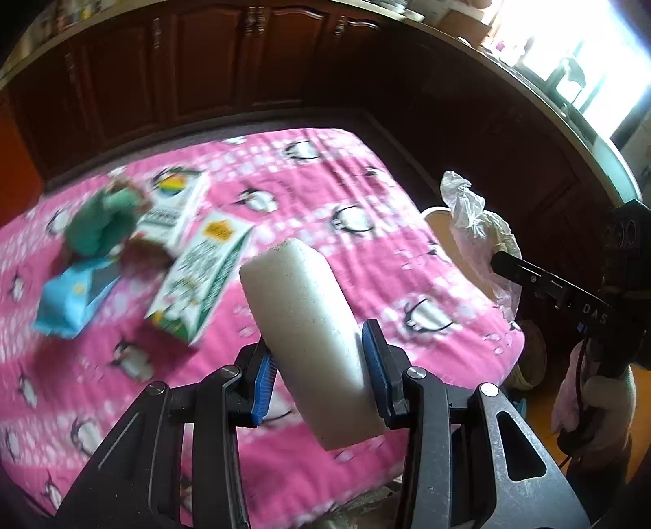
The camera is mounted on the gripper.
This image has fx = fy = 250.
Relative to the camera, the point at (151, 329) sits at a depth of 7.5 in.
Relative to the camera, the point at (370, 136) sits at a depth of 53.4 in.
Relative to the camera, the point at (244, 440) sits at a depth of 6.4 in.
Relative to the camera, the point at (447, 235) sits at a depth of 22.1 in.
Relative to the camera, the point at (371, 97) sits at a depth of 52.6 in.
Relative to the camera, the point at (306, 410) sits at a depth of 3.4 in.
